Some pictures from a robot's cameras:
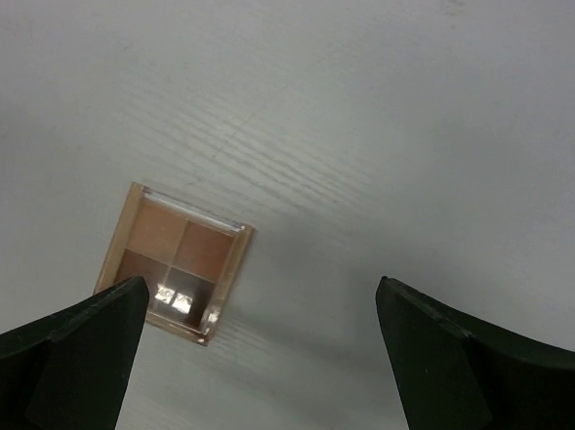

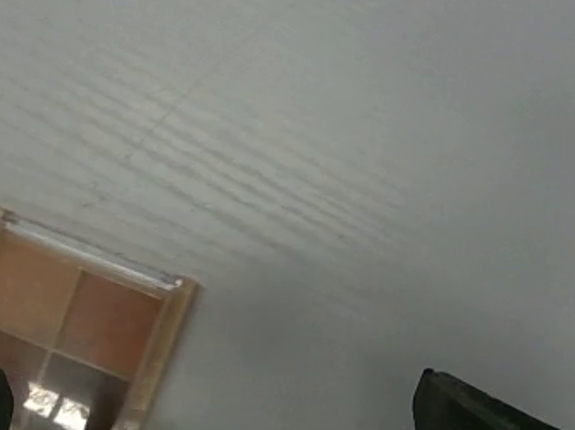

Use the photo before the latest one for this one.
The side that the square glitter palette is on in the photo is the left.
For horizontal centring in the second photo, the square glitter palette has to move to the right.
